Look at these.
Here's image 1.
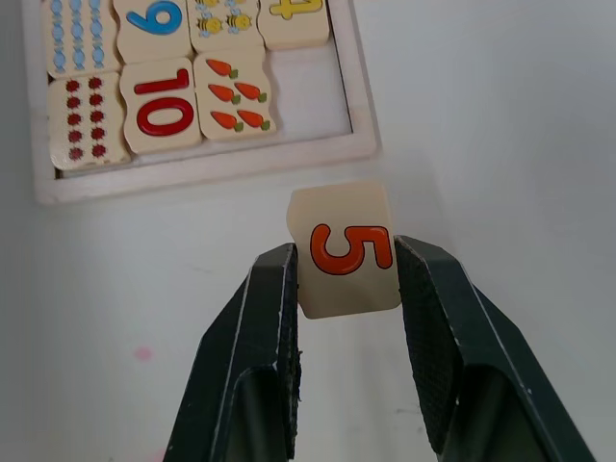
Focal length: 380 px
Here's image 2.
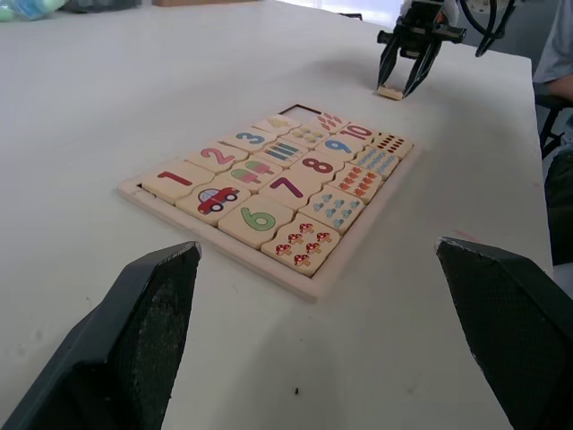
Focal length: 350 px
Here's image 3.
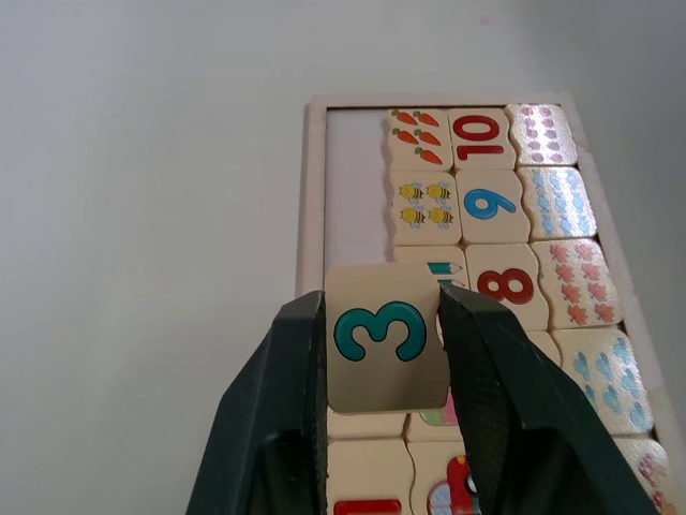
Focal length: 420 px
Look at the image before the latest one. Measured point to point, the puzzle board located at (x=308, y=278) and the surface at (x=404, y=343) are 4.7 centimetres apart.
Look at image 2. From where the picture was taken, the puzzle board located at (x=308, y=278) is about 15.8 centimetres away.
